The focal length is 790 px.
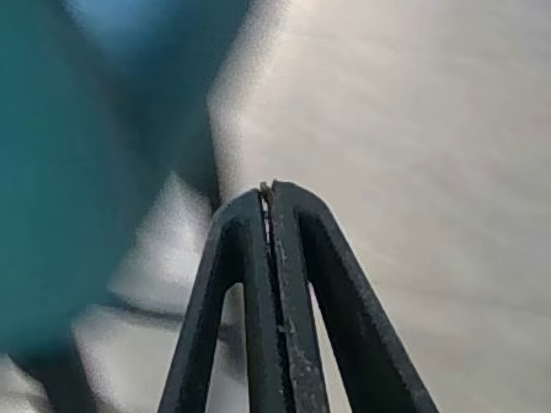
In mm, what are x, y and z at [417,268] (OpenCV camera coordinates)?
(195, 88, 1124)

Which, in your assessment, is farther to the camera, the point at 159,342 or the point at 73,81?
the point at 159,342

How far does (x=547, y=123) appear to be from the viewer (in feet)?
4.435

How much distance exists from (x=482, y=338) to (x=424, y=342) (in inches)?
2.97

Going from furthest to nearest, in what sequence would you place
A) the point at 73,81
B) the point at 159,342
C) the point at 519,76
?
1. the point at 519,76
2. the point at 159,342
3. the point at 73,81

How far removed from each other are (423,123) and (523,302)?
385mm

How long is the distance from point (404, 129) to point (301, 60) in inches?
9.96

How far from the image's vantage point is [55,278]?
0.322m

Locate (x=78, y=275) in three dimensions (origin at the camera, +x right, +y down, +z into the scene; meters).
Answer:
(-0.085, 0.030, 0.332)

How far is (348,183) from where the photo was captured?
49.01 inches

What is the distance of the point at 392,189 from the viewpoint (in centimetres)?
123.8

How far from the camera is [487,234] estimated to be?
46.22 inches

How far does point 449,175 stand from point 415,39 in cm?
37.0

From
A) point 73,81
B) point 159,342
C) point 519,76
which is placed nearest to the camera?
point 73,81

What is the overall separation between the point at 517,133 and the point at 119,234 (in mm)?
1105

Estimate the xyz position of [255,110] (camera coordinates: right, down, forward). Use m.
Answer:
(-0.039, -0.165, 1.368)

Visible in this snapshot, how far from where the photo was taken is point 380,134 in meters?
1.327

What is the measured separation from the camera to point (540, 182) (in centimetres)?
125.2

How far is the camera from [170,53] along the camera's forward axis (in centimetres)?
41.0

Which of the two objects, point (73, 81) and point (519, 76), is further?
point (519, 76)

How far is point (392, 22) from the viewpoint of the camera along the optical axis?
5.124ft
